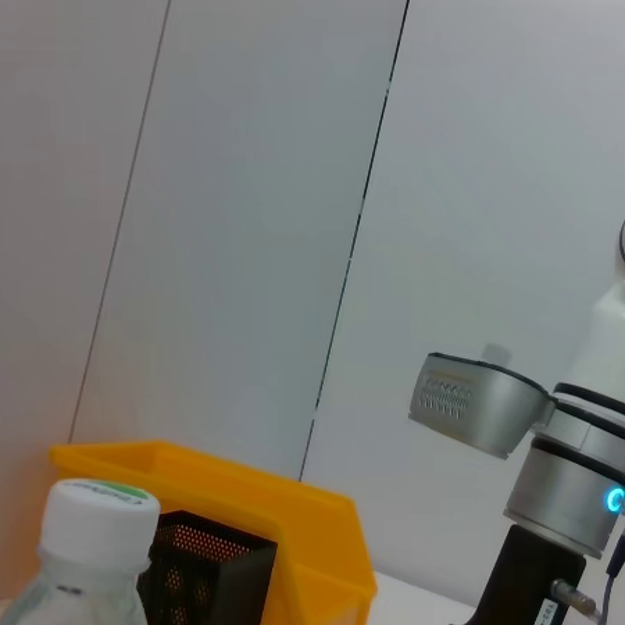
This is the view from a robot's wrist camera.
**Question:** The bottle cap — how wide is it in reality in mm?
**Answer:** Probably around 31mm.

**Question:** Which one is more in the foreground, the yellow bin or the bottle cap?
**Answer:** Should be the bottle cap.

